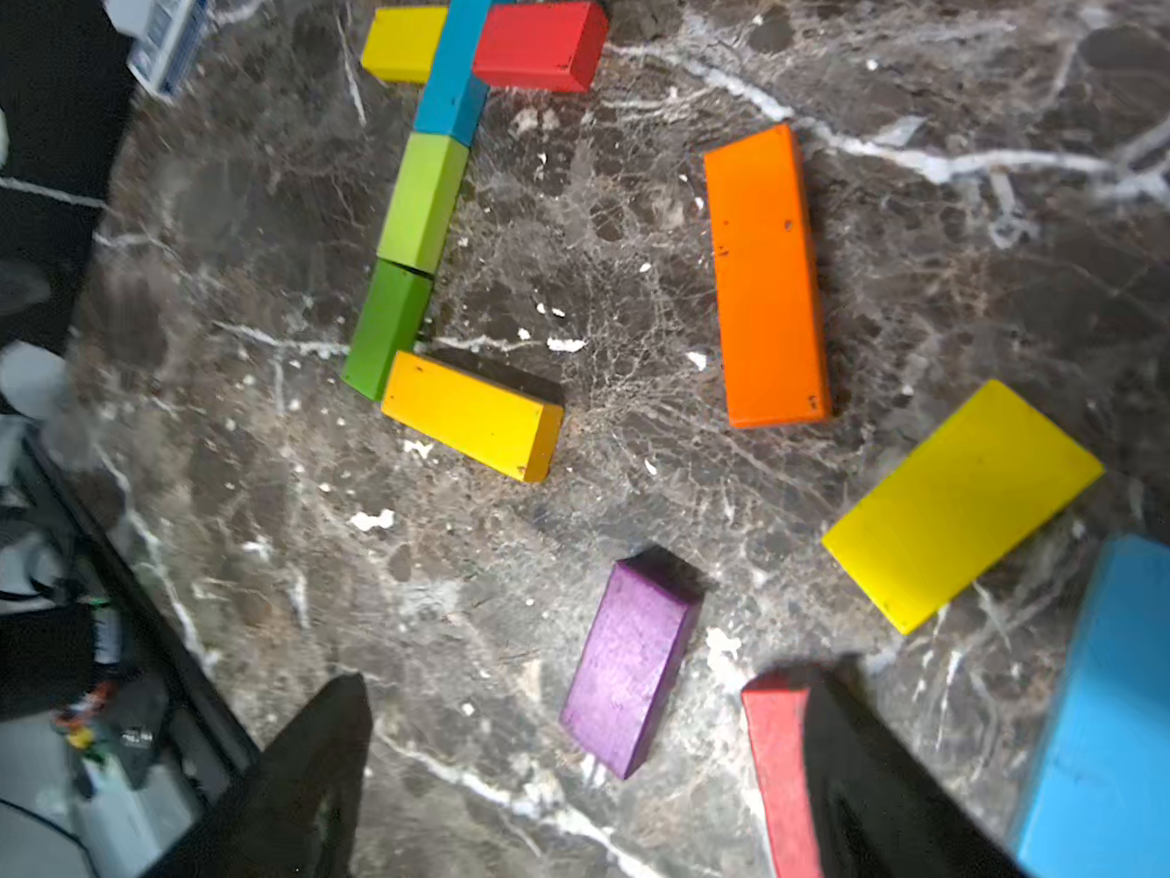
What's the grasp width for the purple block at 627,664, in centimetres?
3.1
The purple block at 627,664: how long, in centimetres?
5.8
